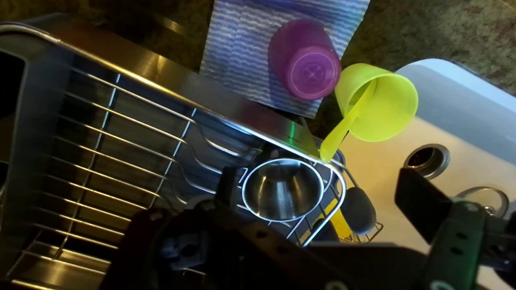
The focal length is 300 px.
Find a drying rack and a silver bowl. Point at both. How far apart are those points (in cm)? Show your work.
Drying rack: at (169, 76), depth ≈ 27.1 cm
Silver bowl: at (282, 193), depth ≈ 35.3 cm
Difference across the image ≈ 16.3 cm
Depth difference = 35.3 - 27.1 = 8.2 cm
Straight-line distance = √(difference across the image² + depth difference²) = √(16.3² + 8.2²) = 18.2 cm
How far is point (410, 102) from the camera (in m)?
0.309
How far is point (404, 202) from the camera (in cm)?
15.1
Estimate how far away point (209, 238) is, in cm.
10.8
